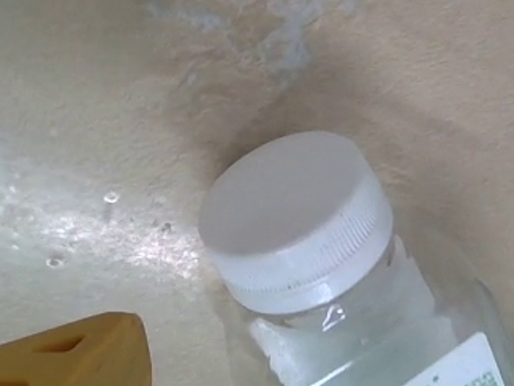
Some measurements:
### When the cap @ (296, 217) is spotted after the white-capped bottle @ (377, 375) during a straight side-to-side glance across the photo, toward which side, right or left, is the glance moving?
Left.

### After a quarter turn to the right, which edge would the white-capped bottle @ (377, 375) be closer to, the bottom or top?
Bottom.

